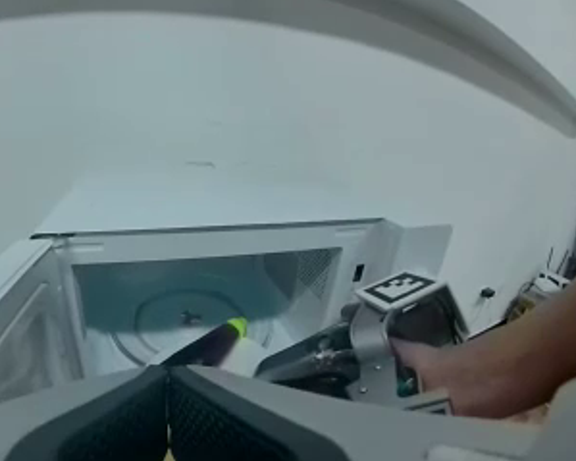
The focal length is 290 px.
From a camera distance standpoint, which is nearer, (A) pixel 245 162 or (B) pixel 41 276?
(B) pixel 41 276

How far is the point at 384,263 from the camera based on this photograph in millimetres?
347

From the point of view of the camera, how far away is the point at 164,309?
0.439 m

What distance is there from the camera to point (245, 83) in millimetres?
652

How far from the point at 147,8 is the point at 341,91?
534 mm

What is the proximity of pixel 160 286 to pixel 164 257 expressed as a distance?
290 millimetres

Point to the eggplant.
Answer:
(210, 342)

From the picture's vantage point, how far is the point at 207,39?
22.66 inches

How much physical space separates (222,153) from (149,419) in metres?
0.654

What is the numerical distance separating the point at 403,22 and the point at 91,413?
44.16 inches

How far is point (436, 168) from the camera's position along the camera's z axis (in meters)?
1.078

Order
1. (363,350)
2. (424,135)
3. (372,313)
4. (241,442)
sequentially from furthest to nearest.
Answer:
(424,135), (372,313), (363,350), (241,442)

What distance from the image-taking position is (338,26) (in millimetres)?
728

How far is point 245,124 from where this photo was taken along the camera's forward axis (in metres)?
0.682

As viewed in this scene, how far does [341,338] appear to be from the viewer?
0.266 metres

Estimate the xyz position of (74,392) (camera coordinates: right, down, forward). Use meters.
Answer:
(-0.060, 0.051, 0.064)

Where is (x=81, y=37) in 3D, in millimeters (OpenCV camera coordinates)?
(-394, -423, 435)

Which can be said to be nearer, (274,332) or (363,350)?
(363,350)
